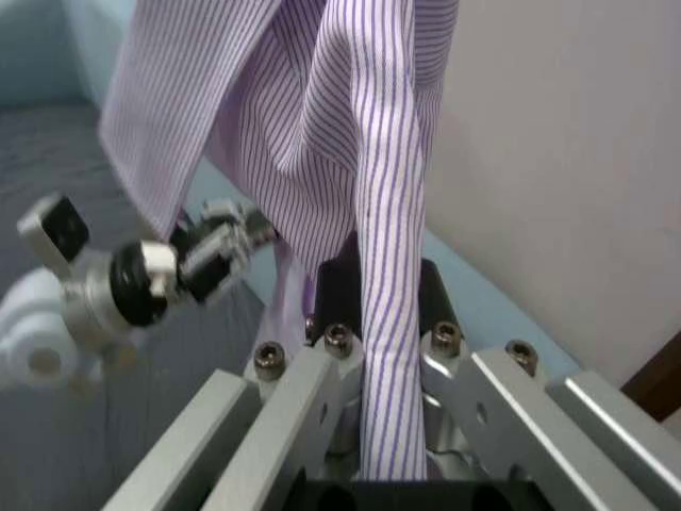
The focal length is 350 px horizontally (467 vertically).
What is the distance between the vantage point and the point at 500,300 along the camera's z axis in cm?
61.6

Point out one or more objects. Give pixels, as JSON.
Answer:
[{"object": "shirt", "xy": [385, 265]}]
